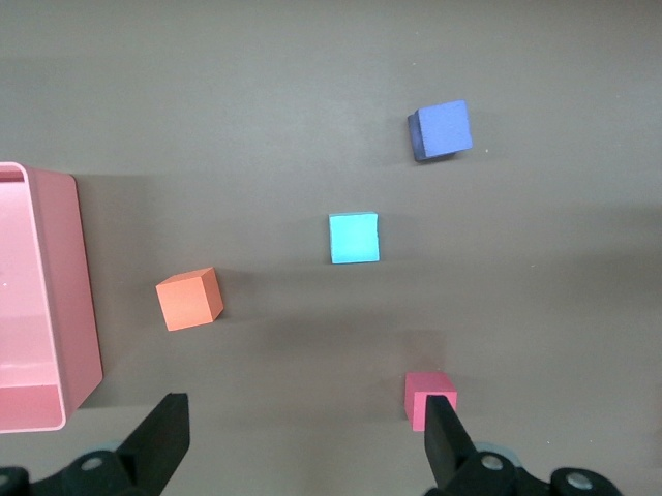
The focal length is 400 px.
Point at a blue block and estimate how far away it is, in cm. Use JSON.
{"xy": [355, 240], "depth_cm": 50.1}
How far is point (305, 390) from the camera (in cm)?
59.7
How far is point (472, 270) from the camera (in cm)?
57.2
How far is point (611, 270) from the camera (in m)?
0.58
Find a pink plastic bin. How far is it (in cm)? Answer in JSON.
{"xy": [56, 367], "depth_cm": 46.8}
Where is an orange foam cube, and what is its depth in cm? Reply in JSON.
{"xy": [189, 295], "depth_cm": 50.3}
